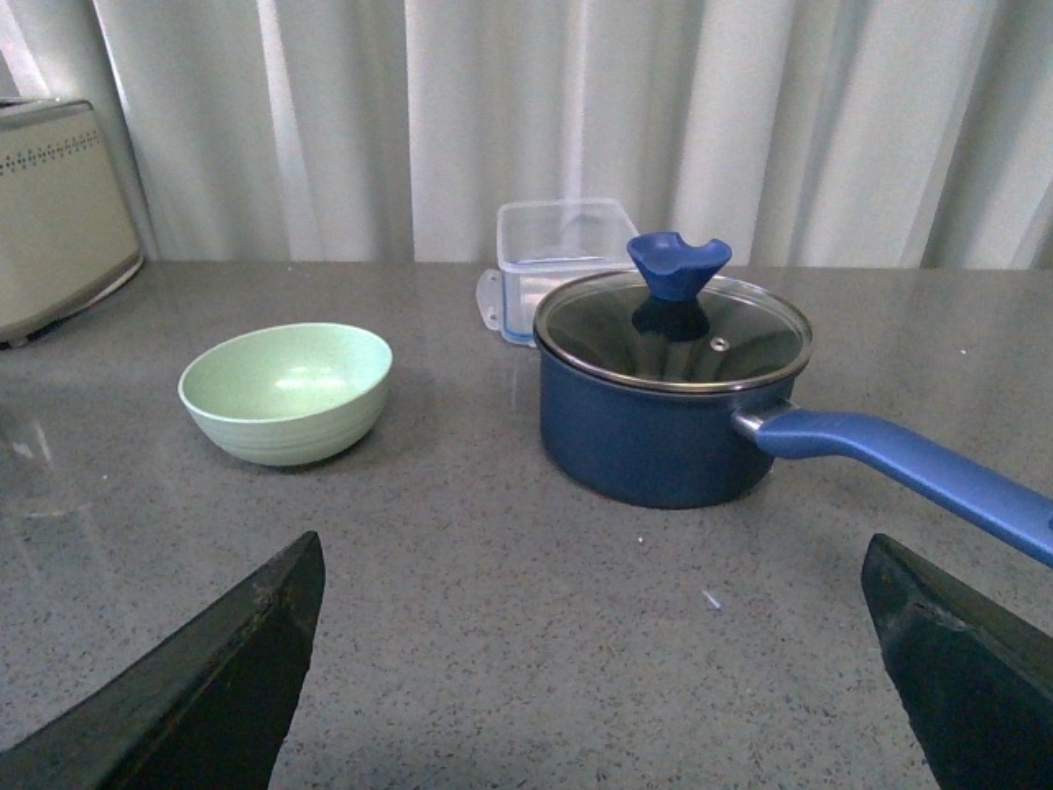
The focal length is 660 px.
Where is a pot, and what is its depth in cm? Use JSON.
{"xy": [660, 420], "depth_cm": 35.6}
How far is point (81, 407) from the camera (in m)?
0.495
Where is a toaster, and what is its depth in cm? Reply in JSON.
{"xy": [71, 247], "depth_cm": 64.1}
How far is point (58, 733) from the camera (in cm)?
6.1
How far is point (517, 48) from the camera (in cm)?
66.4
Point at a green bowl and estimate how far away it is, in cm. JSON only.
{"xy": [290, 394], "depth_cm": 48.7}
